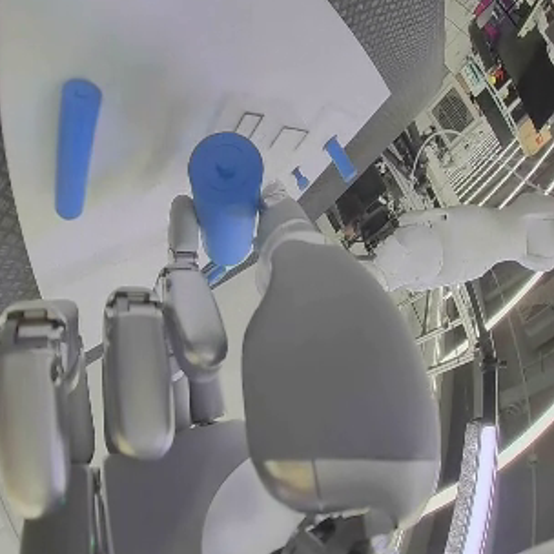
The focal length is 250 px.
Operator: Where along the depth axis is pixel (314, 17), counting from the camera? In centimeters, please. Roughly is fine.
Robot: About 11 cm.
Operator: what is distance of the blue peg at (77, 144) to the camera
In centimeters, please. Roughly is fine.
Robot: About 6 cm.
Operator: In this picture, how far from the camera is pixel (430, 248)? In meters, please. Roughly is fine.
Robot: About 0.37 m.
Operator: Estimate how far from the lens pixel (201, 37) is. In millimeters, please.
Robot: About 83 mm.
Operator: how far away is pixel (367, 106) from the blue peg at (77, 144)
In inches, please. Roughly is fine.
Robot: About 12 in.
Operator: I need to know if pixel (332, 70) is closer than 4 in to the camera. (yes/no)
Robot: No.
